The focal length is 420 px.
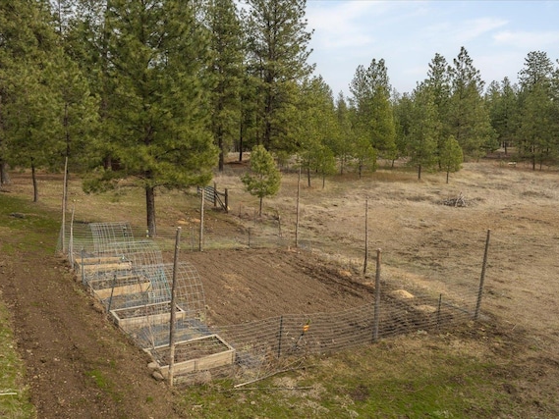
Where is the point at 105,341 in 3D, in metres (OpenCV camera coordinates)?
(-4.15, 3.16, 10.09)

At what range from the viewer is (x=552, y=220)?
100ft

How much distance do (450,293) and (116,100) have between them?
16808mm

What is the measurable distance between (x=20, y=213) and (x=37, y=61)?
1102 centimetres

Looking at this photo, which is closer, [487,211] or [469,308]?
[469,308]

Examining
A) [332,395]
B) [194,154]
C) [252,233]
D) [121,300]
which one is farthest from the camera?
[252,233]

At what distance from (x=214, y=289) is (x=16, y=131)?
51.6ft

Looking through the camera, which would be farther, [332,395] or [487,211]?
[487,211]

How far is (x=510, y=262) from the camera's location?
21.3 metres

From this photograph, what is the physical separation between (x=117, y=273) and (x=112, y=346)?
4960 mm

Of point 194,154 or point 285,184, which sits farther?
point 285,184

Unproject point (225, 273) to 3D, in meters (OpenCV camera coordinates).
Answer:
(-2.08, 2.46, 16.21)

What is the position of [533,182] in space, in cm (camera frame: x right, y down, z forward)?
(2863, -310, 4636)

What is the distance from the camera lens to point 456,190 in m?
41.8

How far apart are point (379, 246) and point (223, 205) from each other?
460 inches

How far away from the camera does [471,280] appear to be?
725 inches

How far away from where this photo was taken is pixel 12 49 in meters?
25.5

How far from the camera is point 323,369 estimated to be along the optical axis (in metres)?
10.1

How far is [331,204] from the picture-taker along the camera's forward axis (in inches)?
1375

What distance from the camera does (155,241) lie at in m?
19.8

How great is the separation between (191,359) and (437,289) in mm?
11024

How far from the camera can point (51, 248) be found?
56.7ft

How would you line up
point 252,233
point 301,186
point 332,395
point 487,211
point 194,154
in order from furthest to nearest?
point 301,186 > point 487,211 > point 252,233 > point 194,154 > point 332,395
